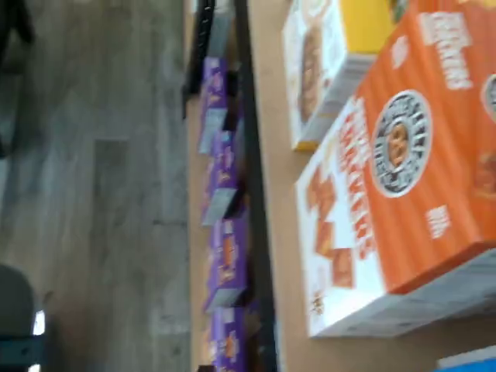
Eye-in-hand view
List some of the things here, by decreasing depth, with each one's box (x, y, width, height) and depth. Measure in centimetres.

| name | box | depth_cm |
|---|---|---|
| purple box | [198, 57, 30, 97] | 101.5 |
| purple box | [202, 131, 36, 95] | 93.6 |
| purple box | [204, 213, 43, 99] | 84.7 |
| purple box | [211, 308, 35, 64] | 80.3 |
| gray chair | [0, 265, 44, 107] | 64.9 |
| yellow cracker box | [283, 0, 110, 150] | 37.0 |
| orange cracker box | [296, 6, 200, 331] | 25.2 |

